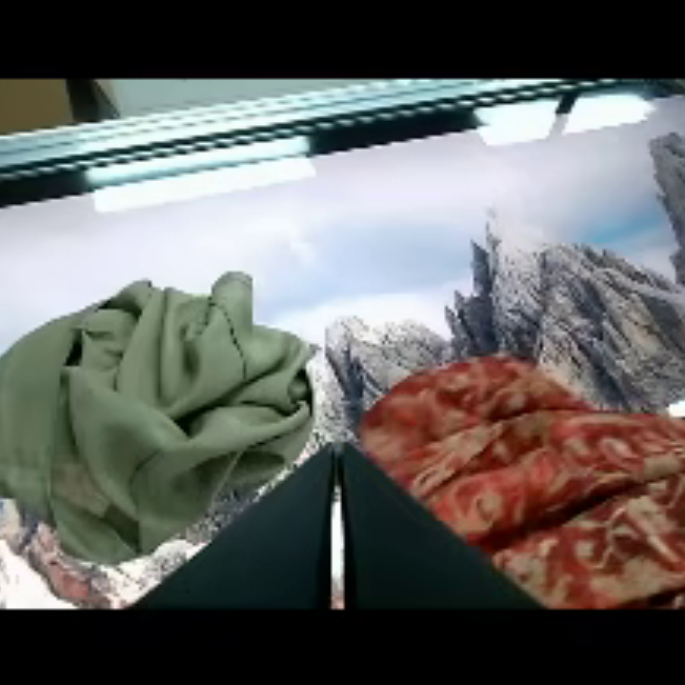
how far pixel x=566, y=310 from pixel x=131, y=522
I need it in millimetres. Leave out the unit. 558
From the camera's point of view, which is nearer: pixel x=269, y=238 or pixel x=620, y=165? pixel x=269, y=238
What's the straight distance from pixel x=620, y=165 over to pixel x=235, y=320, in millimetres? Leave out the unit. 671
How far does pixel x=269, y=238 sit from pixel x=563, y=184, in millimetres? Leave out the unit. 421
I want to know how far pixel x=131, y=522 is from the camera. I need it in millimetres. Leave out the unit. 645
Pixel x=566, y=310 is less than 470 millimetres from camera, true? No
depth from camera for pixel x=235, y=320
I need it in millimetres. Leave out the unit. 703
